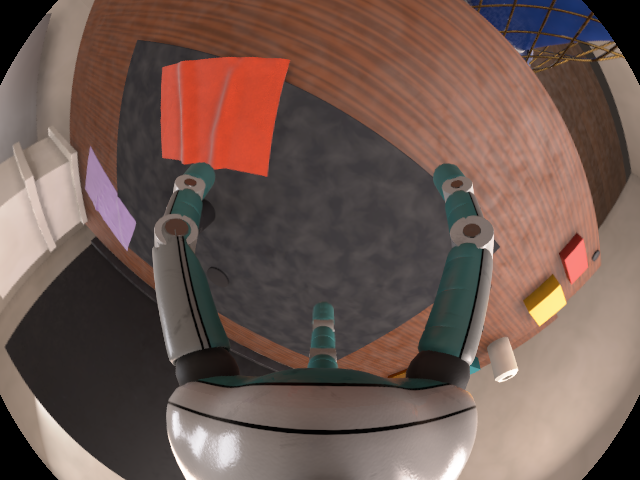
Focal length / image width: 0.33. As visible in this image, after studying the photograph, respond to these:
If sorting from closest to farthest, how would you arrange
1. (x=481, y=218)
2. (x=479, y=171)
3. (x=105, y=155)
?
(x=481, y=218)
(x=479, y=171)
(x=105, y=155)

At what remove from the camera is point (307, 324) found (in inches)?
22.16

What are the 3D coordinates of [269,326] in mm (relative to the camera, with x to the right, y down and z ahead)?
(-156, 267, 611)

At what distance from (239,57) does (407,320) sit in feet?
2.13

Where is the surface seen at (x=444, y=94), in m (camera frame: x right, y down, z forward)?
(0.179, -0.209, 0.221)

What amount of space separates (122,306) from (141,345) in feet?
0.60

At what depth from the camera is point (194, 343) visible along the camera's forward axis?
4.4 cm

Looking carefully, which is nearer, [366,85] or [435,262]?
[366,85]

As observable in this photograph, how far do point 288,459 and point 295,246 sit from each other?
0.40m

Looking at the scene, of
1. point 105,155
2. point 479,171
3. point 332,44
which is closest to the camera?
point 332,44

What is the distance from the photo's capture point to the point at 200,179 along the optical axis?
9.4 centimetres

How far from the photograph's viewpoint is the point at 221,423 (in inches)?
0.93

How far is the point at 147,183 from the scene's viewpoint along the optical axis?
394 millimetres

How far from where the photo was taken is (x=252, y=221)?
40.0 cm

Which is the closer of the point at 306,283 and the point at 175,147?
the point at 175,147

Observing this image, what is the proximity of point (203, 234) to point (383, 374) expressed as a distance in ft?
2.63

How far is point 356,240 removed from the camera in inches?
15.03

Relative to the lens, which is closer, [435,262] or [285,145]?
[285,145]

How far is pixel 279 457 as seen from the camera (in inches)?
0.67

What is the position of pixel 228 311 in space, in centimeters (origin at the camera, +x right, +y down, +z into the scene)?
(-29.2, 22.8, 61.5)

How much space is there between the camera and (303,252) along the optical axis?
419mm

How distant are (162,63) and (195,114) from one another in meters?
0.16

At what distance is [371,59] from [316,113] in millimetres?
116
